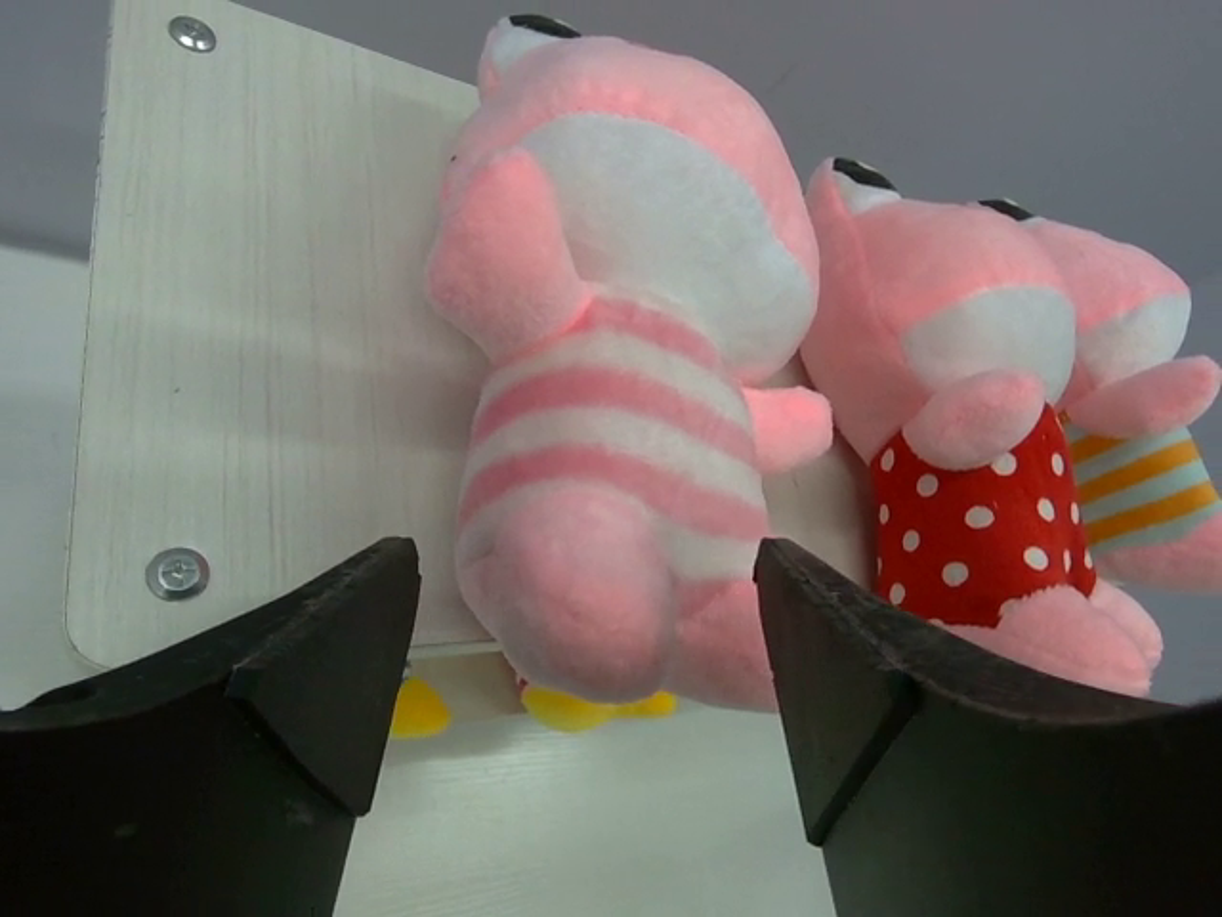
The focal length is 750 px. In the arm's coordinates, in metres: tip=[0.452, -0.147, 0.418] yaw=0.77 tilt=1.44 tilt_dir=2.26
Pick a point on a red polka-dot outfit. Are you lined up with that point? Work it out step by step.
Red polka-dot outfit: at (986, 535)
Where the gripper would land if lowered vertically: (587, 550)
Offset right in the image ≈ 0.138 m
Offset up in the image ≈ 0.035 m
Image right, in the arm's axes = (cos(yaw), sin(yaw)) = (cos(0.77), sin(0.77)) = (0.718, 0.696)
Image up, in the arm's axes = (-sin(yaw), cos(yaw)) = (-0.696, 0.718)
Move = offset right × image right + offset up × image up = 0.138 × (0.718, 0.696) + 0.035 × (-0.696, 0.718) = (0.075, 0.121) m
New position = tip + move = (0.452, -0.147) + (0.075, 0.121) = (0.527, -0.026) m
Distance to move = √(0.075² + 0.121²) = 0.142 m
Lined up (within 0.02 m)? 0.142 ≥ 0.02, so no
